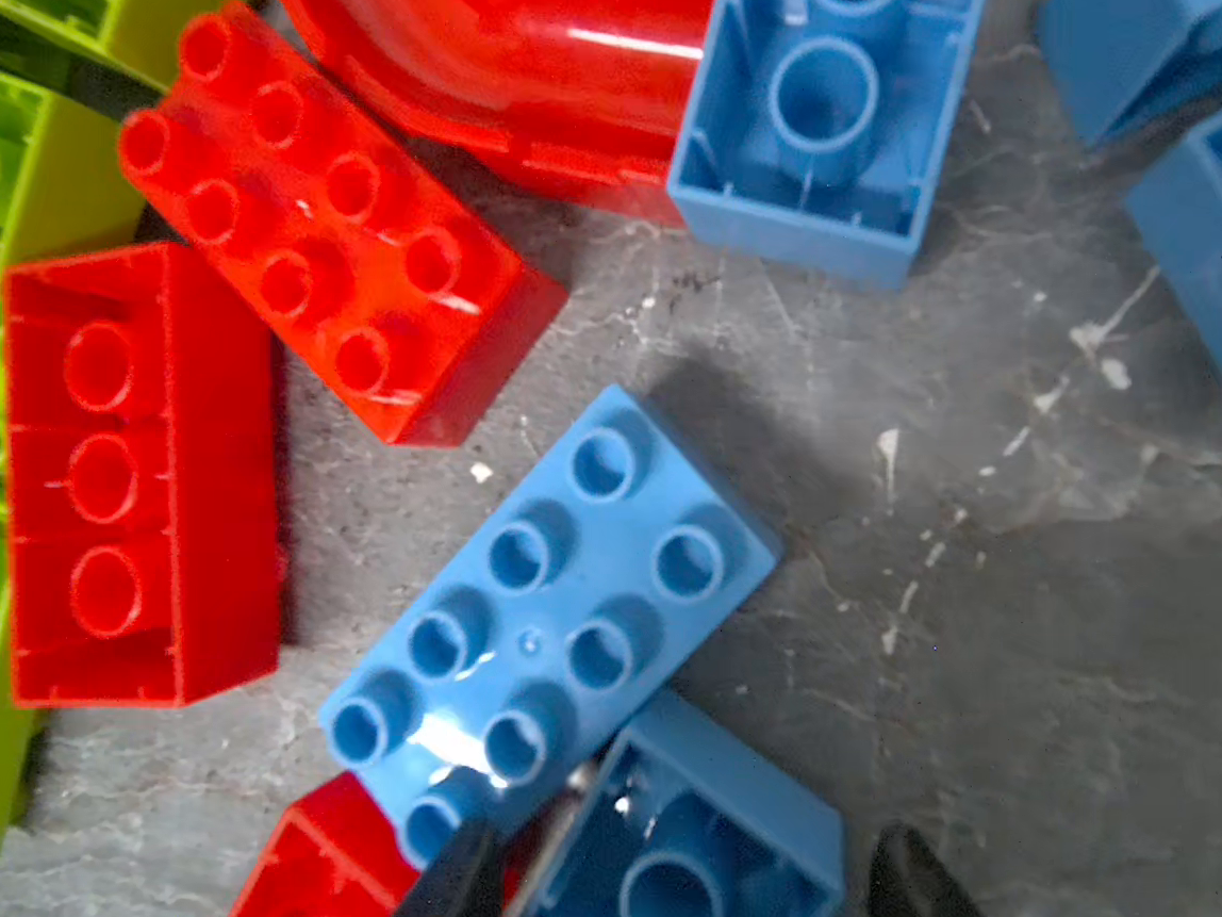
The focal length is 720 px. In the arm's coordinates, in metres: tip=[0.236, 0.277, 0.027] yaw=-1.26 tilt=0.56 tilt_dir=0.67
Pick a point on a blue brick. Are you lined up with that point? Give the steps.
Blue brick: pixel (674, 913)
Going straight down, the gripper lands at: (685, 855)
Offset right in the image: about -0.002 m
Offset up in the image: about -0.006 m
Image right, in the arm's axes = (cos(yaw), sin(yaw)) = (cos(-1.26), sin(-1.26)) = (0.306, -0.952)
Image up, in the arm's axes = (-sin(yaw), cos(yaw)) = (0.952, 0.306)
Move = offset right * image right + offset up * image up = -0.002 * (0.306, -0.952) + (-0.006) * (0.952, 0.306) = (-0.006, 0.000) m
Target = tip + move = (0.236, 0.277) + (-0.006, 0.000) = (0.230, 0.277) m
Length of the move = sqrt((-0.006)^2 + 0.000^2) = 0.006 m
Lined up (within 0.02 m)? 0.006 < 0.02, so yes
